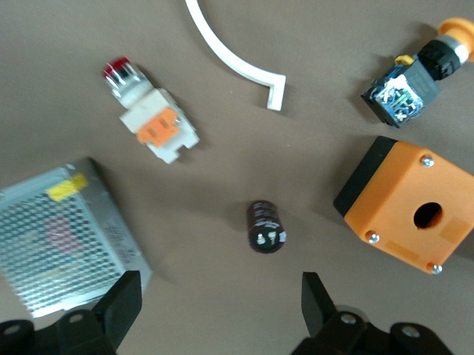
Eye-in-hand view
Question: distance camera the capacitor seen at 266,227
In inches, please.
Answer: Looks like 8.8 inches.

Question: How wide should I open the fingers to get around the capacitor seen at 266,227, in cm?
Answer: It's about 2.7 centimetres across.

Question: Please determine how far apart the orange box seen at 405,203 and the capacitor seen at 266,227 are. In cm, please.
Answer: Estimated: 10.0 centimetres.

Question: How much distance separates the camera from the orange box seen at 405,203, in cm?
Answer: Somewhere near 20.0 centimetres.

